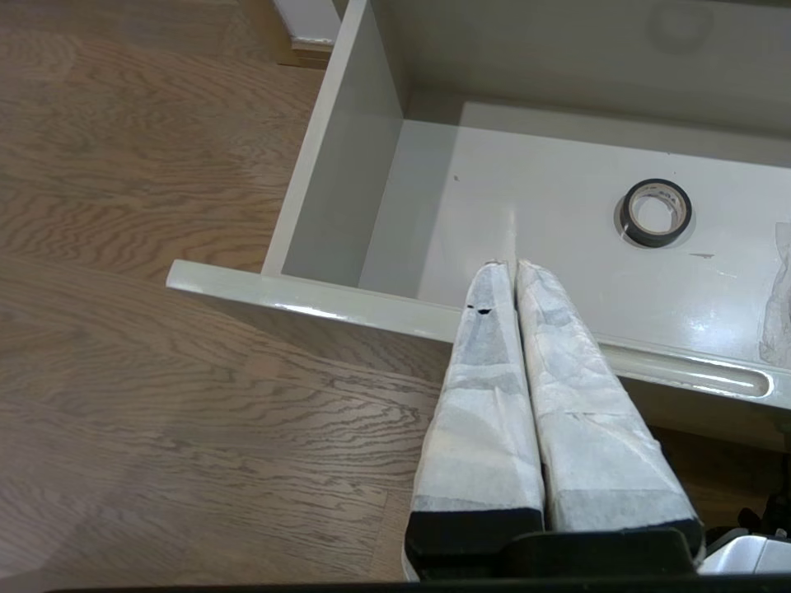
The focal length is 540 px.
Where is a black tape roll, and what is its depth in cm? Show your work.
Position in the image: (654, 188)
Opposite edges: (629, 237), (680, 186)
Span in the image = √((680 - 629)² + (237 - 186)²) = 72 px
Actual span ≈ 7.0 cm
Distance = focal length × actual span / span in the image = 540 × 7.0 / 72 = 52.5 cm
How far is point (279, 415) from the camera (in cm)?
90.1
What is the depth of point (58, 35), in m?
1.22
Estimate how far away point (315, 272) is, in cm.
43.8
